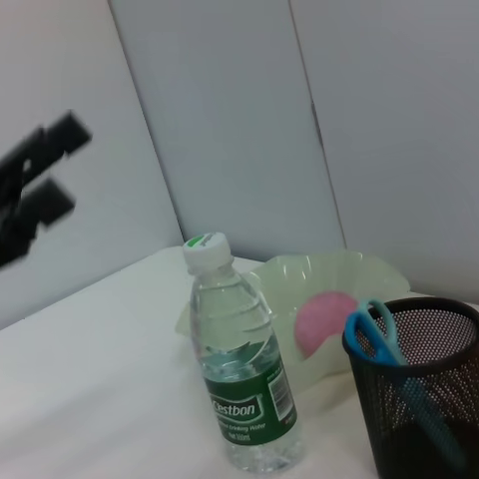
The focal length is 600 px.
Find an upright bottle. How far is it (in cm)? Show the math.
Pixel: (240, 364)
Opposite edges: (198, 363), (277, 342)
Apparent size = sqrt((277 - 198)**2 + (363 - 342)**2) = 82 px
True size ~ 5.8 cm
Distance = focal length * true size / apparent size = 600 * 5.8 / 82 = 42.4 cm
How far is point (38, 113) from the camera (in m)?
0.892
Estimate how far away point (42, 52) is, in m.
0.884
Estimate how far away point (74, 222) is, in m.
0.944
